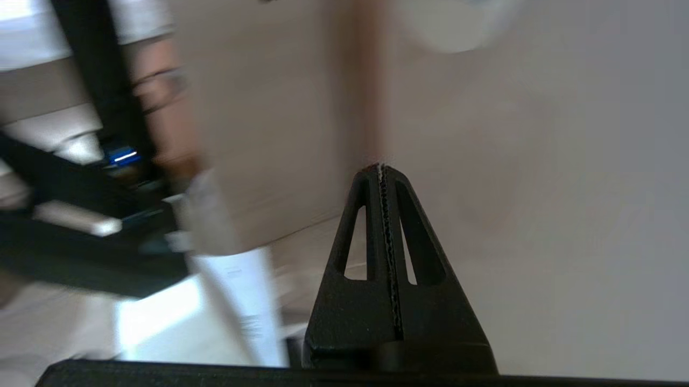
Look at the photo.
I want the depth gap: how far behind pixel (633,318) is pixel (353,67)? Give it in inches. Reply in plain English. It's 23.4 inches farther away.
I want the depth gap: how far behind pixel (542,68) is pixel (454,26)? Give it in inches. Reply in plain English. It's 4.1 inches farther away.
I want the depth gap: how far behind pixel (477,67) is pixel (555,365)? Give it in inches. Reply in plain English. It's 4.9 inches farther away.
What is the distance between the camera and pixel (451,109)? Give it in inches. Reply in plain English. Somewhere near 23.0 inches.
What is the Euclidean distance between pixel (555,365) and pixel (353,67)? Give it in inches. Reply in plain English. I get 34.1 inches.
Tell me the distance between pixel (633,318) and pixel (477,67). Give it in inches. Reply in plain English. 15.0 inches
